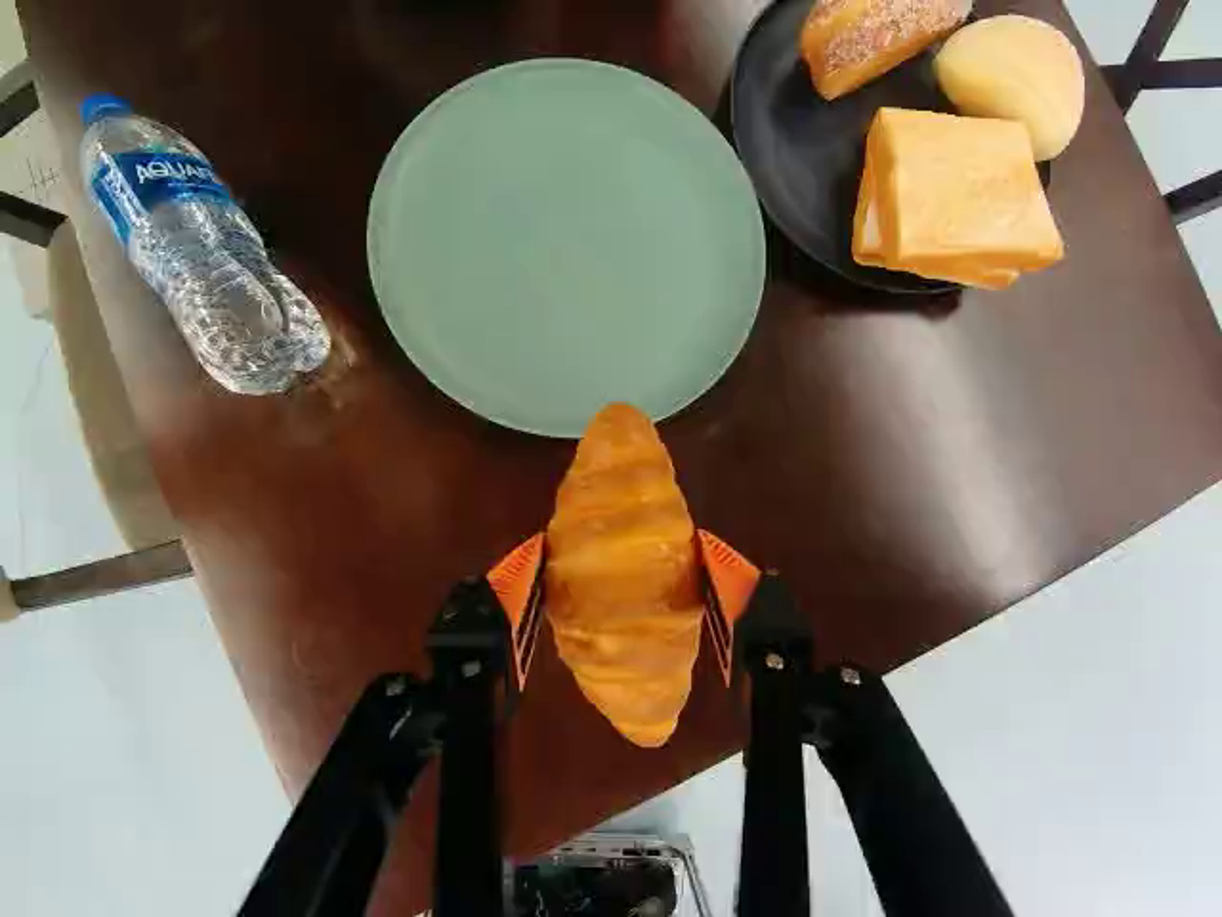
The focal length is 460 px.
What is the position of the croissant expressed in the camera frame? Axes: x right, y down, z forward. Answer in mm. [-1, 48, 167]
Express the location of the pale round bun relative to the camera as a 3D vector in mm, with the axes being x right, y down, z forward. [261, -279, 295]
